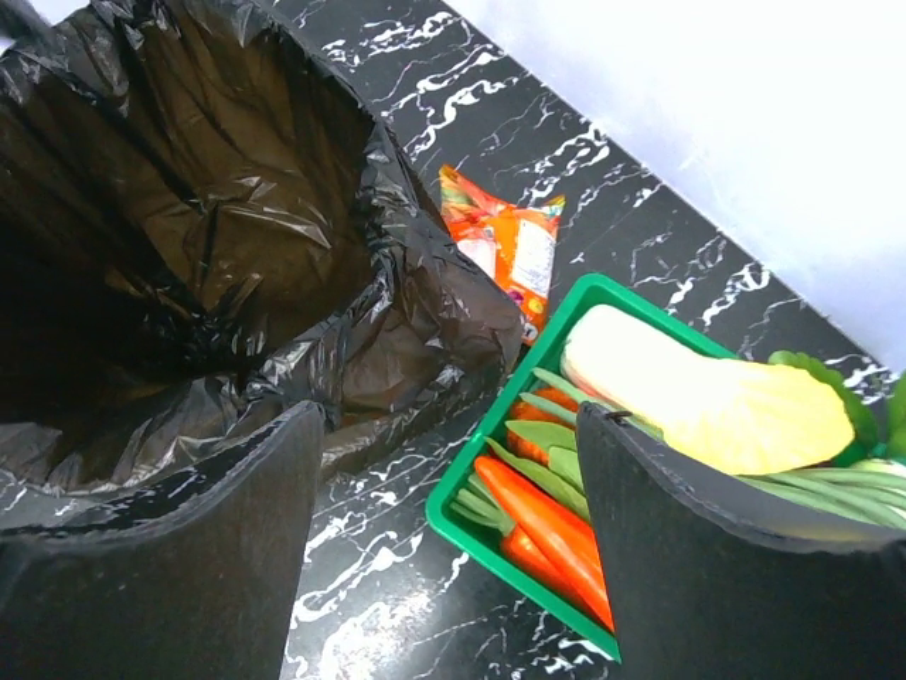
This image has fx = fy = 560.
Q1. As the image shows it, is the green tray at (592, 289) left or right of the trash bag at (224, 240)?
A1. Right

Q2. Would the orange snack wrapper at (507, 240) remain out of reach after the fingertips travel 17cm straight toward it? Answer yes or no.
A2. Yes

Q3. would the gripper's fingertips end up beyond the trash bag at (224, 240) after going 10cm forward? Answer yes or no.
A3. No

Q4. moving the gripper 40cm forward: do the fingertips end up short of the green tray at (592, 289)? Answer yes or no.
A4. No

